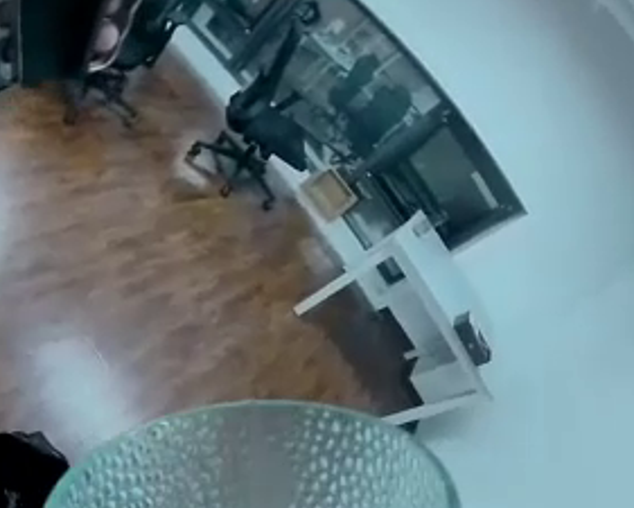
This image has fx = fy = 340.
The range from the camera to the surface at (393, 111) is 9.4 feet.
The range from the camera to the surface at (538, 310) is 8.0 feet.
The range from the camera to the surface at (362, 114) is 9.8 feet.
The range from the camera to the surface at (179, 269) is 5.7 feet.
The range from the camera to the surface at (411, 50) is 8.4 feet.
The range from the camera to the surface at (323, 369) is 6.7 feet.
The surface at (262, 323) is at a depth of 6.3 feet.
